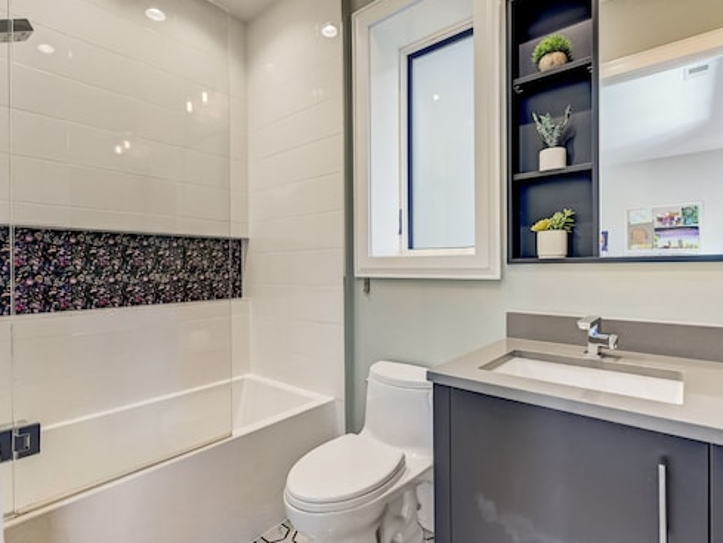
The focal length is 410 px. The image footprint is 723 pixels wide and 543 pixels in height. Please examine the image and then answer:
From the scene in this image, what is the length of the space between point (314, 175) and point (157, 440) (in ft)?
4.83

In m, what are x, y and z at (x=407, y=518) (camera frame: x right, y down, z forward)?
(0.18, 0.95, 1.59)

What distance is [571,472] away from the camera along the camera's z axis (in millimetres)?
861

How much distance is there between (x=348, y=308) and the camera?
6.89 ft

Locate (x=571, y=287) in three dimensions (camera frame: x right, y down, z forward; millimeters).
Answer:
(718, 55, 1411)

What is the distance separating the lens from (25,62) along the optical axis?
170cm

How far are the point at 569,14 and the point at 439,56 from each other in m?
0.70

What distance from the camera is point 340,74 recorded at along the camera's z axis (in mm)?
2068

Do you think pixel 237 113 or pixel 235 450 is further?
pixel 237 113

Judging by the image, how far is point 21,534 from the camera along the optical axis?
3.86 ft

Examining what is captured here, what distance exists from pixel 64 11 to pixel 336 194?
4.82 feet

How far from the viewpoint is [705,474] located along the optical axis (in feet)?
2.36

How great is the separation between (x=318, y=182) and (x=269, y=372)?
1.17 meters

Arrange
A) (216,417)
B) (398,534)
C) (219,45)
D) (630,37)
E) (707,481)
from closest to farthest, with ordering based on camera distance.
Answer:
(707,481)
(630,37)
(398,534)
(216,417)
(219,45)

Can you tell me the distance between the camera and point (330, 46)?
2113 mm

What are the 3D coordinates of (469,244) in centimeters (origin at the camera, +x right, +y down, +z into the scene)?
(49, -12, 187)

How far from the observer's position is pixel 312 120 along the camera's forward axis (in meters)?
2.21

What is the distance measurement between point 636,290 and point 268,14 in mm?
2430

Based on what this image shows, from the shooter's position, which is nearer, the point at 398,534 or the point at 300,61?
the point at 398,534

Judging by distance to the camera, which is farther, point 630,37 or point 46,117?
point 46,117

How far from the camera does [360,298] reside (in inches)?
82.4

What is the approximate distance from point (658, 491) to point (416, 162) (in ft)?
5.50

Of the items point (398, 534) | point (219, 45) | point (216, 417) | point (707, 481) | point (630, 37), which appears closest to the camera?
point (707, 481)
